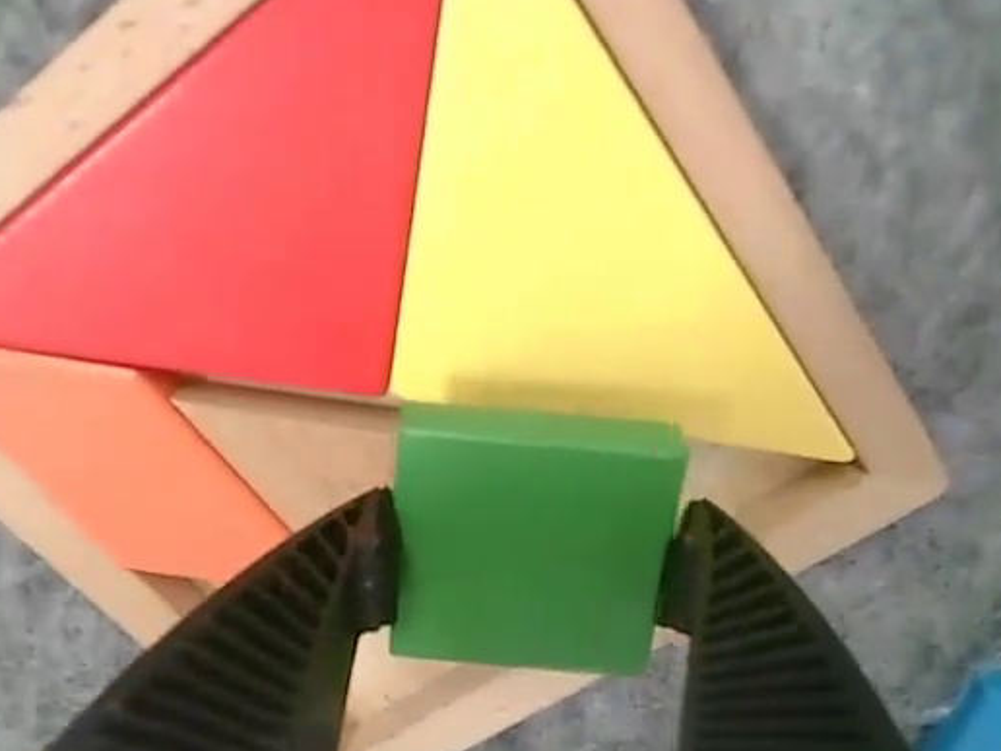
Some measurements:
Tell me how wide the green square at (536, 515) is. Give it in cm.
4 centimetres.
